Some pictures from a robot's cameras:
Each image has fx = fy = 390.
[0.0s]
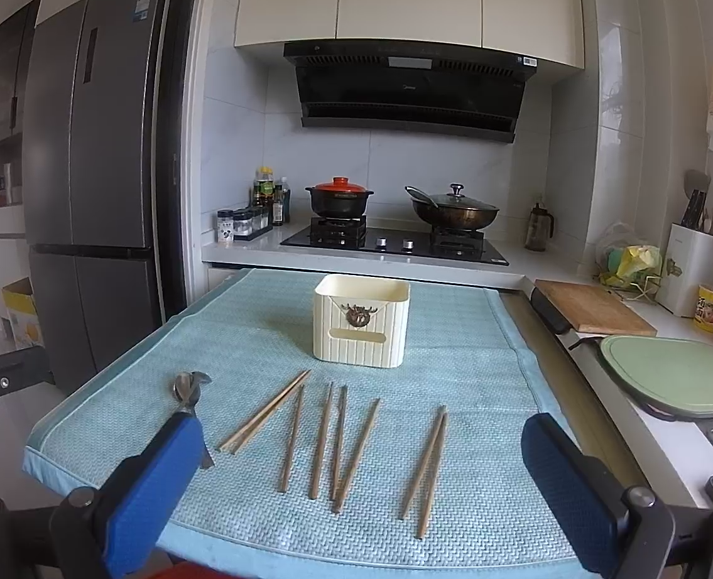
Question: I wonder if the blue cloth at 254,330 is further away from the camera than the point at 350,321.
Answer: Yes.

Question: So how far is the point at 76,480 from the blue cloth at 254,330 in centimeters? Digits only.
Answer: 48.4

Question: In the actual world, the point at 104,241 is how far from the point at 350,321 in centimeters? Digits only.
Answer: 110.6

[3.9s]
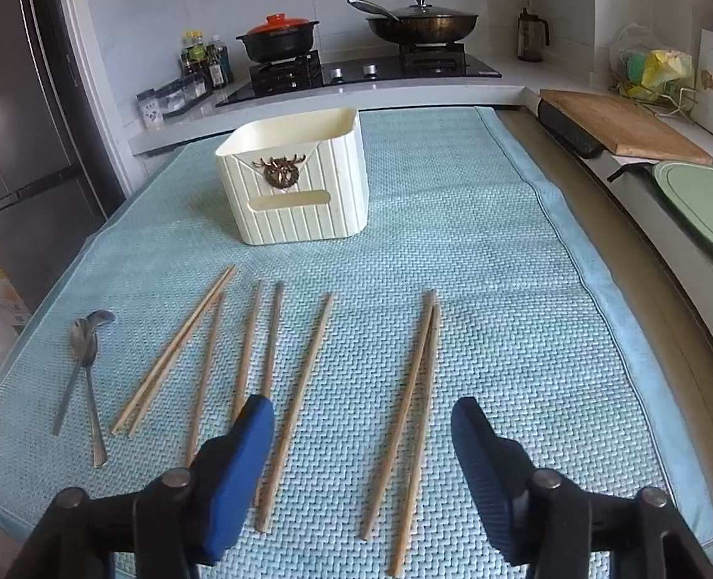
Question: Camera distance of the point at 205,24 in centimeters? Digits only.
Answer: 113.0

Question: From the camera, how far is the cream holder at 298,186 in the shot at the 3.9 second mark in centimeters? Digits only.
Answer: 41.3

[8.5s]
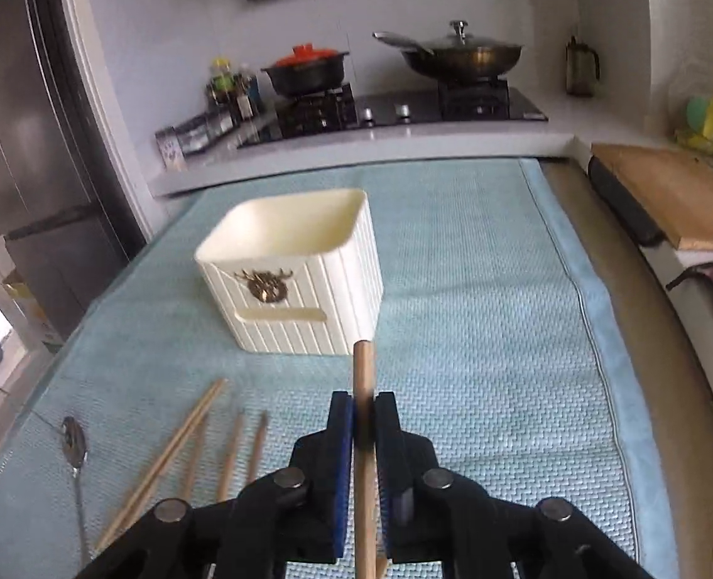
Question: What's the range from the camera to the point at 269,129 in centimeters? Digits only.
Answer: 101.1

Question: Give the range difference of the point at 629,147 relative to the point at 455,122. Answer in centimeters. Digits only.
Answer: -25.6

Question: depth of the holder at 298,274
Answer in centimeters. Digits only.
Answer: 33.2

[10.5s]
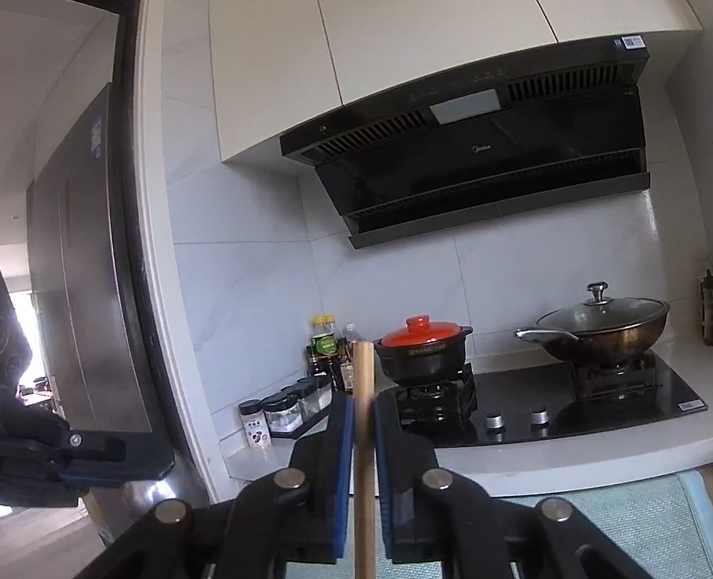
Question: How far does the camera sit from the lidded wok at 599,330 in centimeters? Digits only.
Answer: 60.2

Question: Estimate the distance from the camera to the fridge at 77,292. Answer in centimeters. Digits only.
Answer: 97.8

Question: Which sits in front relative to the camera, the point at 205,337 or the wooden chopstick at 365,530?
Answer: wooden chopstick at 365,530

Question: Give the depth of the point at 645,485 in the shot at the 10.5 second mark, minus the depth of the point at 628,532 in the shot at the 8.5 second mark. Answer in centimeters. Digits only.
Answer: 21.8

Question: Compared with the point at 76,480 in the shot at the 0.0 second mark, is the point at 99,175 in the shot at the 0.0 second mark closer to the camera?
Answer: No.

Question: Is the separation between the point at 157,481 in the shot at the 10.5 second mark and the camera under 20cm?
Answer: Yes.

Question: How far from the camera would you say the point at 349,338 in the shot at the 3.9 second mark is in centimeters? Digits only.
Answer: 34.1

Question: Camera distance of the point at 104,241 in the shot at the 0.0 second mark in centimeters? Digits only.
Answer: 120.7

